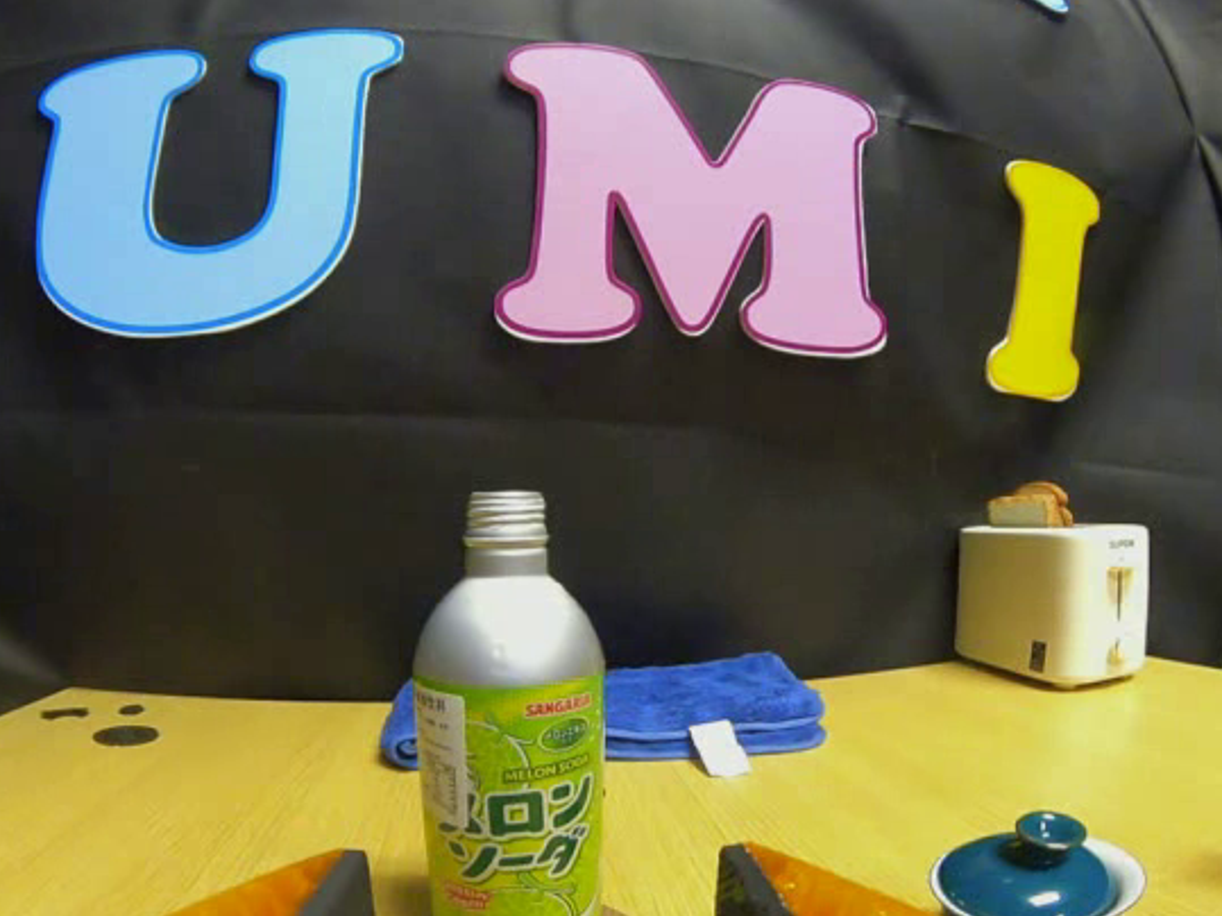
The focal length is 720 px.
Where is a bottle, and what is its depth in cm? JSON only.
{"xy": [508, 762], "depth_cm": 20.9}
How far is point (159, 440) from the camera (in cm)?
51.7
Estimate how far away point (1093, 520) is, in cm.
63.1
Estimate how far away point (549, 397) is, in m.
0.559
